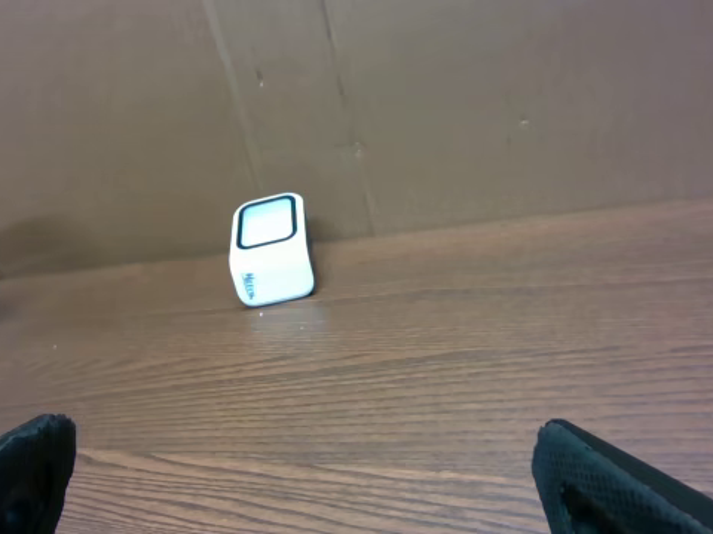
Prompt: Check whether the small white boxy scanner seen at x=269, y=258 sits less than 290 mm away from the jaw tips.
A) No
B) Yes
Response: A) No

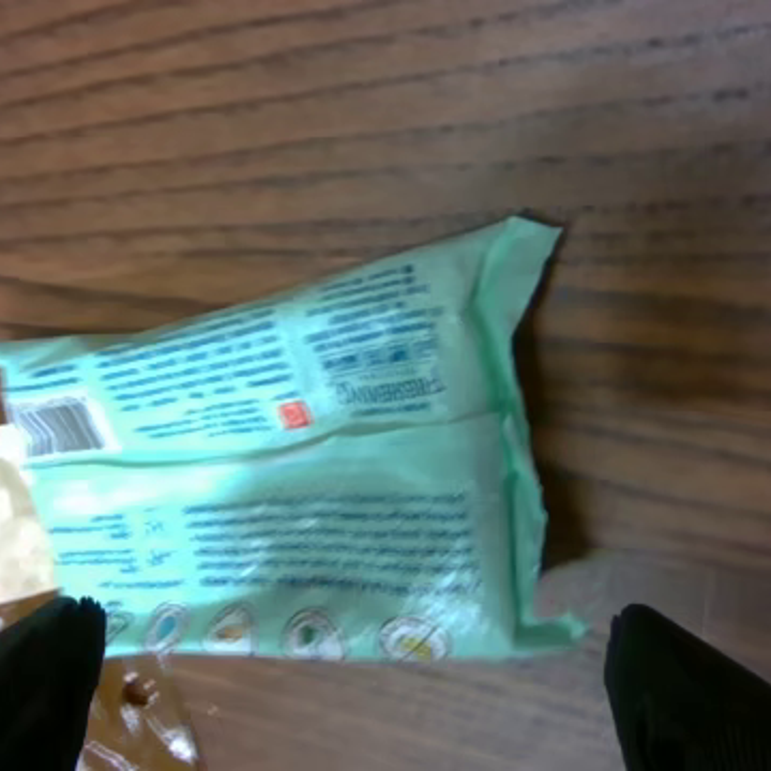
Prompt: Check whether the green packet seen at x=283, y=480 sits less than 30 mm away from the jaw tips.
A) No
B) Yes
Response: A) No

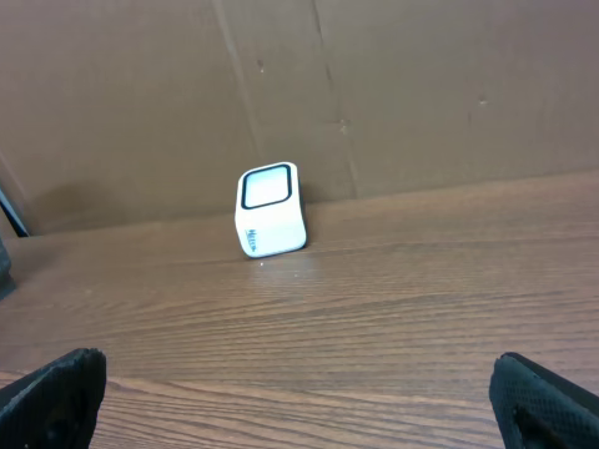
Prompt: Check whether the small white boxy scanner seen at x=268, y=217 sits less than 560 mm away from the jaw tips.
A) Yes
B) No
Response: A) Yes

